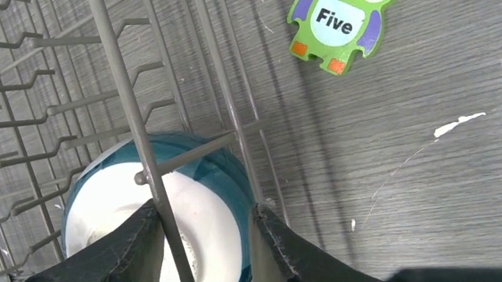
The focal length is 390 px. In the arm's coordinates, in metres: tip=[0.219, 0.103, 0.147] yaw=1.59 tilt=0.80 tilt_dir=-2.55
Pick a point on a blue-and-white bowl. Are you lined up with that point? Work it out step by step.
Blue-and-white bowl: pixel (209, 190)
Spot straight below the gripper: (307, 150)
Offset right in the image ≈ -0.015 m
Offset up in the image ≈ -0.002 m
Image right, in the arm's axes = (cos(yaw), sin(yaw)) = (cos(1.59), sin(1.59)) = (-0.019, 1.000)
Image up, in the arm's axes = (-sin(yaw), cos(yaw)) = (-1.000, -0.019)
Move = offset right × image right + offset up × image up = -0.015 × (-0.019, 1.000) + (-0.002) × (-1.000, -0.019) = (0.002, -0.015) m
Goal = tip + move = (0.219, 0.103) + (0.002, -0.015) = (0.221, 0.088) m
Length of the move = √(0.002² + (-0.015)²) = 0.015 m
Lined up (within 0.02 m)? 0.015 < 0.02, so yes
